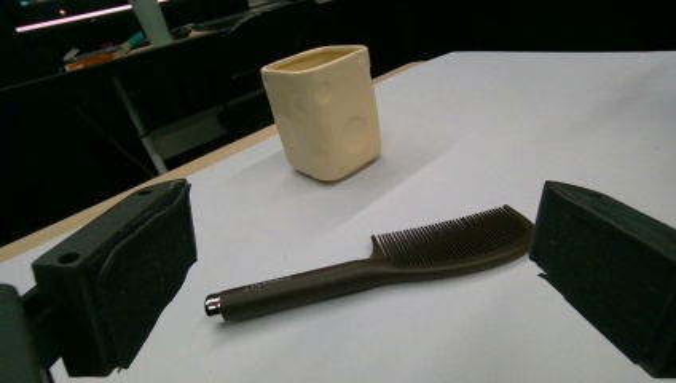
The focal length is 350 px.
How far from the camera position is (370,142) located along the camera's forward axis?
1.109ft

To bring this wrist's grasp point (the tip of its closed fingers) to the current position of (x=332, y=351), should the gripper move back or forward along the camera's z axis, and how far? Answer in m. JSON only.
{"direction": "forward", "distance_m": 0.074}

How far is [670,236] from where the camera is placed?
65 mm

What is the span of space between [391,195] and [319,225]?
0.068m

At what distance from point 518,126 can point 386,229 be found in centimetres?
20.8

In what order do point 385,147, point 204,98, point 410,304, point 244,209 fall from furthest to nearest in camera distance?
point 204,98, point 385,147, point 244,209, point 410,304

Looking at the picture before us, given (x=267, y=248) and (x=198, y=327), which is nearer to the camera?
(x=198, y=327)

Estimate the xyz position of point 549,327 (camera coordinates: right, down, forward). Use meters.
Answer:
(0.107, 0.069, 0.174)

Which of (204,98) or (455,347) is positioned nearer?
(455,347)

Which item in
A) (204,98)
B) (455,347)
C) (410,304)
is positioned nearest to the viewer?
(455,347)

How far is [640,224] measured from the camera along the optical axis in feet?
0.226

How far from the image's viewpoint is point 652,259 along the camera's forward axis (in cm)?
6.1

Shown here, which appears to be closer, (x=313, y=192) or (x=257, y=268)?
(x=257, y=268)

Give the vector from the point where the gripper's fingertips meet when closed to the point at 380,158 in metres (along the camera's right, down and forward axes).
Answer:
(0.034, -0.036, 0.251)

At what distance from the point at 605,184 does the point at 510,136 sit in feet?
0.349

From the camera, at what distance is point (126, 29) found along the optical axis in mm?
1550

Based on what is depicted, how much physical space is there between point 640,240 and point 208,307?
0.672ft

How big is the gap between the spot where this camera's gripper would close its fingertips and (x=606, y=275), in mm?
63

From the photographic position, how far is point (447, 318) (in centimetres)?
19.0

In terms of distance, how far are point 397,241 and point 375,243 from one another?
0.61 inches

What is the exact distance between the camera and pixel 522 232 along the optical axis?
22.9cm

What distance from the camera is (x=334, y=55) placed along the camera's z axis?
0.345 m

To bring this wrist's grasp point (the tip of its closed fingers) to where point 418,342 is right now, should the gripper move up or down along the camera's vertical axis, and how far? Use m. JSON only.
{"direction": "down", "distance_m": 0.077}

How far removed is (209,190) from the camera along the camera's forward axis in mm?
377

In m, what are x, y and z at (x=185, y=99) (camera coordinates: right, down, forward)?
(-0.823, -0.496, 1.861)

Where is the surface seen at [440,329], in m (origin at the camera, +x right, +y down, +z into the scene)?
(0.055, 0.074, 0.185)

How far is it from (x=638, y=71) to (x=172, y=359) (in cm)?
58.2
